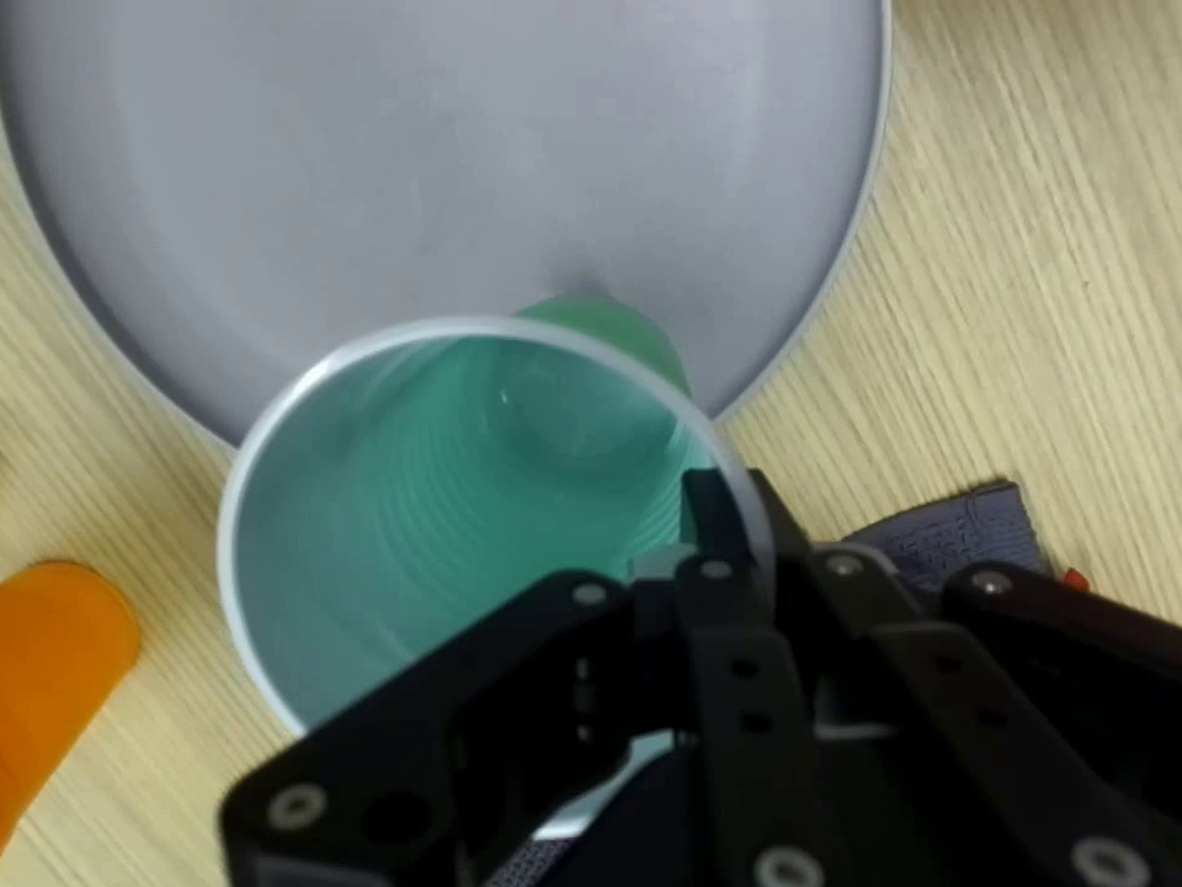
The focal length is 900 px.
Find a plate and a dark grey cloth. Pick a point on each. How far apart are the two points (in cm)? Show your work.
Plate: at (324, 170), depth ~ 28.3 cm
Dark grey cloth: at (969, 527), depth ~ 29.4 cm
Gap in the image plane ~ 23.6 cm
Depth gap = 29.4 - 28.3 = 1.1 cm
Distance = sqrt(gap in the image plane**2 + depth gap**2) = sqrt(23.6**2 + 1.1**2) = 23.6 cm
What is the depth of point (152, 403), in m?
0.323
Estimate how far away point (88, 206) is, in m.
0.296
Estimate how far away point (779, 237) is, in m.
0.270
